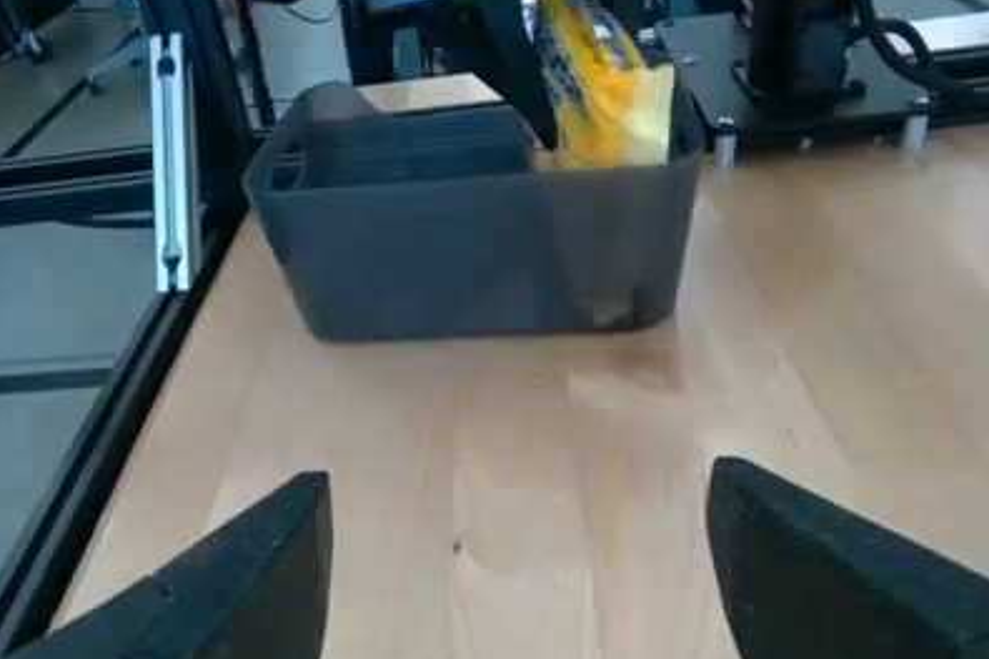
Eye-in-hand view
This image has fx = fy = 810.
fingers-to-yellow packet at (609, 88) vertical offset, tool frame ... up by 5.0 centimetres
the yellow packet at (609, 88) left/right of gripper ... right
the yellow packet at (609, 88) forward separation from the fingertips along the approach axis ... 25.6 centimetres
